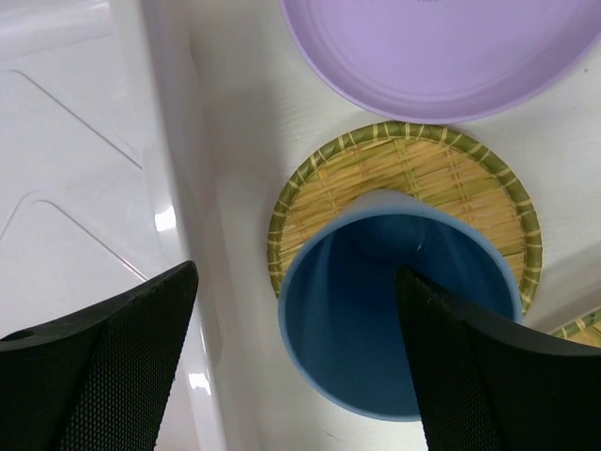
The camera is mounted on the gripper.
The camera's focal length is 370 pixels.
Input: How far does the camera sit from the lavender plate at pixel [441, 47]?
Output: Approximately 23.1 centimetres.
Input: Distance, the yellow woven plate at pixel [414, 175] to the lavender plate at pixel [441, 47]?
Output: Approximately 8.2 centimetres.
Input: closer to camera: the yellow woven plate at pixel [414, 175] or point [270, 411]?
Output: The yellow woven plate at pixel [414, 175].
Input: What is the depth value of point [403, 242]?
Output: Approximately 25.5 centimetres.
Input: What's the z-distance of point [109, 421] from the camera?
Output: Approximately 8.6 centimetres.
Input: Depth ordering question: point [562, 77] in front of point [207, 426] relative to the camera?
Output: No.
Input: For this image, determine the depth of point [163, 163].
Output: Approximately 16.7 centimetres.
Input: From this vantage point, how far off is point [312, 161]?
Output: Approximately 24.5 centimetres.
